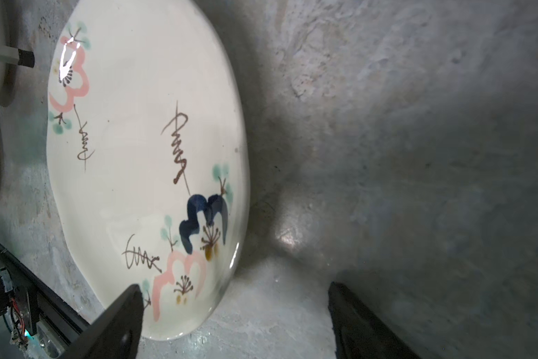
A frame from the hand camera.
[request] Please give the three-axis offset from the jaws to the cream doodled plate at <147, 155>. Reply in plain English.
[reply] 5.2 cm left, 2.7 cm up and 7.0 cm forward to reach the cream doodled plate at <147, 155>.
